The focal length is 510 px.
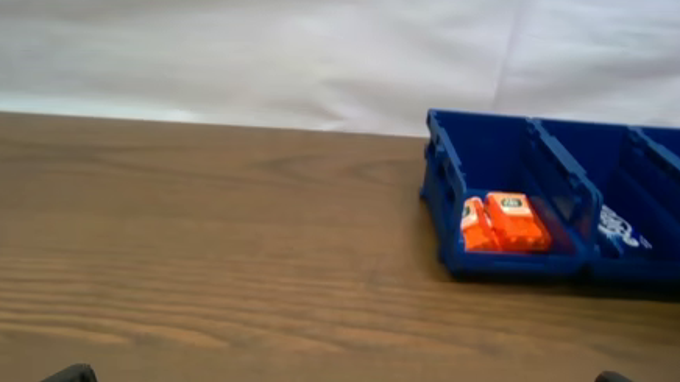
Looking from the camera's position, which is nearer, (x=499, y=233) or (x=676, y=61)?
(x=499, y=233)

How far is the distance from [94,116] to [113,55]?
7.9 centimetres

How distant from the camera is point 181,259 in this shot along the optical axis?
38.4 cm

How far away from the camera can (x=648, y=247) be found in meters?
0.424

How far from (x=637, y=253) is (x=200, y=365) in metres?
0.348

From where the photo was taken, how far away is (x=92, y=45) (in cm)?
55.3

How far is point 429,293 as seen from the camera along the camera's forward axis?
1.227 feet

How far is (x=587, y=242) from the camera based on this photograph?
1.189 ft

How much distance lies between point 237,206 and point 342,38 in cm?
22.5

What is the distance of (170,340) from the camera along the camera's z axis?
0.313 m

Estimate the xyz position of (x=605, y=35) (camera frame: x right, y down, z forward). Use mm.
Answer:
(289, -169, 558)

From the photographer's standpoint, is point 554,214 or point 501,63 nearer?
point 554,214

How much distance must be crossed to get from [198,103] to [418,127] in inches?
10.18

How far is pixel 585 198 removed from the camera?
1.196 feet

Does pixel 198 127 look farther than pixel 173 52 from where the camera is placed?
Yes

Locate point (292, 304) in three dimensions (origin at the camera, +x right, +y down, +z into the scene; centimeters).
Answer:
(-3.4, 8.0, 35.2)

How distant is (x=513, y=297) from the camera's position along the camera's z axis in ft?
1.240
